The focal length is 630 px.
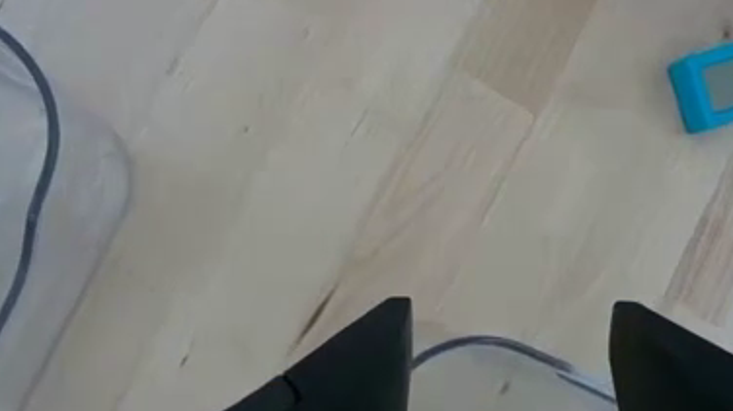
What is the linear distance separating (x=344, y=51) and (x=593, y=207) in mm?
131

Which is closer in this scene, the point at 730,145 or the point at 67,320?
the point at 67,320

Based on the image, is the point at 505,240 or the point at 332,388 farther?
the point at 505,240

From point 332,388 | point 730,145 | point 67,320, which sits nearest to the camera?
point 332,388

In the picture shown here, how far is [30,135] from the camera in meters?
0.26

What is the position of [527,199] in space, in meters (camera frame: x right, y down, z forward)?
(0.072, -0.003, 0.276)

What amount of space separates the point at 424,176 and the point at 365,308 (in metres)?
0.06

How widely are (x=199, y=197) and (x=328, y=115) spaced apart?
62mm

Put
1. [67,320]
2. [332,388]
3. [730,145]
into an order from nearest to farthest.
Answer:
1. [332,388]
2. [67,320]
3. [730,145]

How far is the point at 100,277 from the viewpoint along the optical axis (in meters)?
0.26

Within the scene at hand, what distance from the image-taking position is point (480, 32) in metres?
0.28

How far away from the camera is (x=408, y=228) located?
0.27 metres

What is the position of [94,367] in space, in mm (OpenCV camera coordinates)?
(-105, 63, 259)

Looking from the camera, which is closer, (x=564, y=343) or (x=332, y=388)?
(x=332, y=388)

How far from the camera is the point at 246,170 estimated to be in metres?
0.27

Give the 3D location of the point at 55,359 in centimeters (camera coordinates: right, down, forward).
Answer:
(-11.8, 5.9, 25.8)

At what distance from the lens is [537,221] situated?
27.6 cm

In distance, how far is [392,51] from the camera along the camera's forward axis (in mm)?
274

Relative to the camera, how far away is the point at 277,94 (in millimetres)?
269

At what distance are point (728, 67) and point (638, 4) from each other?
51 mm

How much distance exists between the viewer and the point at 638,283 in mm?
279

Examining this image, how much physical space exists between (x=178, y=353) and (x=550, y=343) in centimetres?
15.7

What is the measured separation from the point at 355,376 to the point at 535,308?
0.21m
